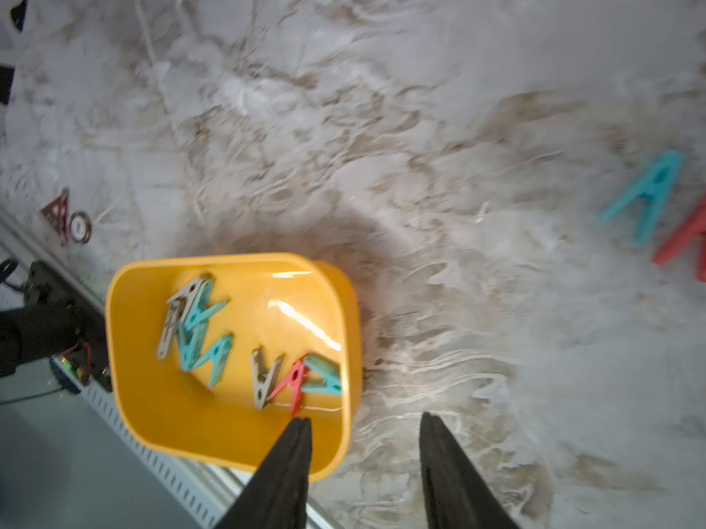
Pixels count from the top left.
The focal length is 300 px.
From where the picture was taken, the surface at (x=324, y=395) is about 0.284 metres away.
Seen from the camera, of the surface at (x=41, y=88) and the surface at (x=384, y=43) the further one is the surface at (x=41, y=88).
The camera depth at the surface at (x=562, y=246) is 0.210 metres.
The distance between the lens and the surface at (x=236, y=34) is 0.294 metres.
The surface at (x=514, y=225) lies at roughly 0.220 metres from the camera.
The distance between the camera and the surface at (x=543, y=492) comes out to 0.227 metres.
